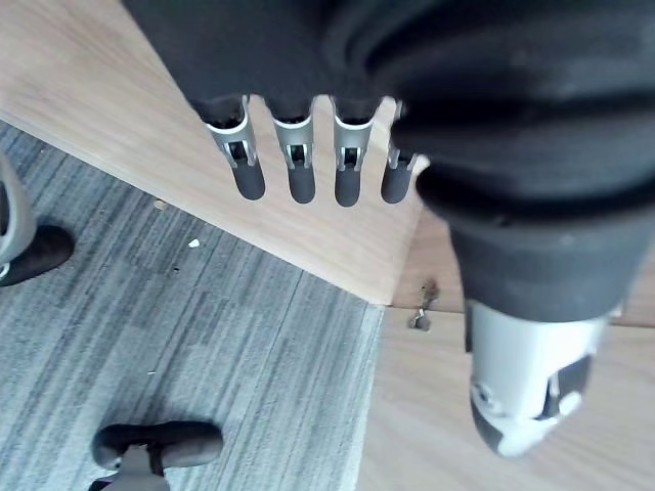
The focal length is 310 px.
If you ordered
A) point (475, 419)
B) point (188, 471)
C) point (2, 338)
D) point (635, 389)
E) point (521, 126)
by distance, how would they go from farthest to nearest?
point (188, 471)
point (2, 338)
point (635, 389)
point (475, 419)
point (521, 126)

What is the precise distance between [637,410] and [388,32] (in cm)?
44.3

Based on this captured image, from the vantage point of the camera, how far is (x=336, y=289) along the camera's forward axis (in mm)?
699

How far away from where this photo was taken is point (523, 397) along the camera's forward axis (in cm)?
6.5

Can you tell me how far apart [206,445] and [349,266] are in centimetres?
40.7

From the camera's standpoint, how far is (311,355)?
2.144 feet

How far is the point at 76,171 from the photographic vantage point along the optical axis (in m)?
0.49

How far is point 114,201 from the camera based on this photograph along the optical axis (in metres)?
0.51

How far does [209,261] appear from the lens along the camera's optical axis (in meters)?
0.57

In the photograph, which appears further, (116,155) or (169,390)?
(169,390)

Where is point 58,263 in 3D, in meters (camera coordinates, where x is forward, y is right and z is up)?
(0.461, -0.414, -0.014)

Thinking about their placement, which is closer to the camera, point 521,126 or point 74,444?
point 521,126

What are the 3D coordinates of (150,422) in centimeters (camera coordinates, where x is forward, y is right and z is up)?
(50.9, -30.5, -27.6)

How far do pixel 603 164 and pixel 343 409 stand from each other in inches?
28.62

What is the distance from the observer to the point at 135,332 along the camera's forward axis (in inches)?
20.07

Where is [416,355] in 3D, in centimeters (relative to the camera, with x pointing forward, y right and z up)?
(58.3, 14.7, -19.0)

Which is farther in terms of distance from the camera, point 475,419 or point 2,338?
point 2,338

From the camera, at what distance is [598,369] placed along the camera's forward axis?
1.153 feet

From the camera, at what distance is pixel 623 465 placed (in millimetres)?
309

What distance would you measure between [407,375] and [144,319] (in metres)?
0.47

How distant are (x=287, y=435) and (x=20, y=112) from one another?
670 millimetres

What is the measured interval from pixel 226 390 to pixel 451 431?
38.9 cm

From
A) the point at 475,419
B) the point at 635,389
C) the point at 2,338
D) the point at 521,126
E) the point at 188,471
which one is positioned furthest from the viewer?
the point at 188,471
